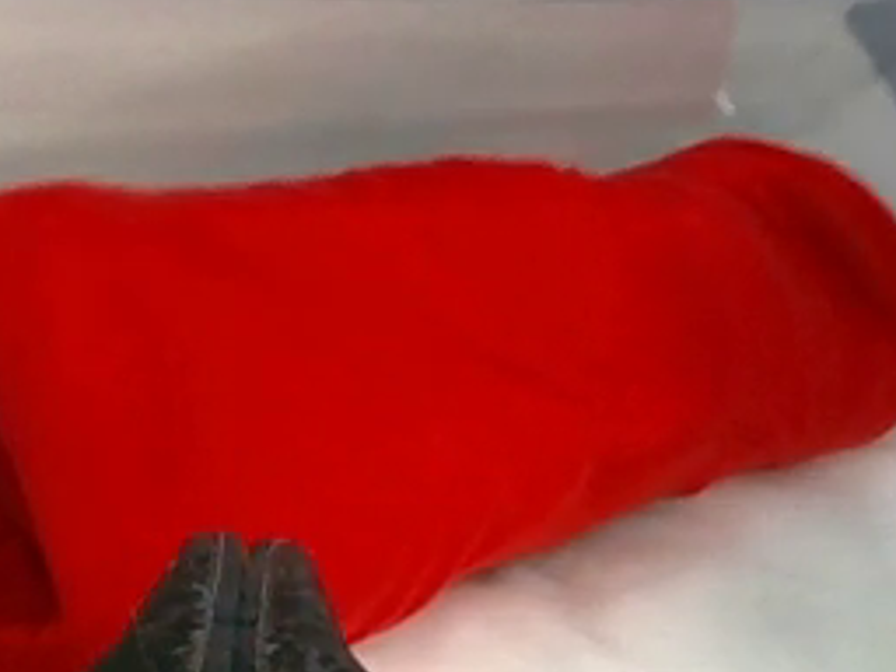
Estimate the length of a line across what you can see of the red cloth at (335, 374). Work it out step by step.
True size ≈ 7.8 cm
Opposite edges: (282, 183), (403, 614)
Apparent size = √((403 − 282)² + (614 − 183)²) = 448 px
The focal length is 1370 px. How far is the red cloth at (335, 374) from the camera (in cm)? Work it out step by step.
Distance from the camera = focal length × true size ÷ apparent size = 1370 × 7.8 ÷ 448 = 23.9 cm
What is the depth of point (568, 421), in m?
0.255
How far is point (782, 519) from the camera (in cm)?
30.8
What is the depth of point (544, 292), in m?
0.267
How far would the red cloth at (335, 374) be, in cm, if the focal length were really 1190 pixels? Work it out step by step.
Distance from the camera = focal length × true size ÷ apparent size = 1190 × 7.8 ÷ 448 = 20.7 cm
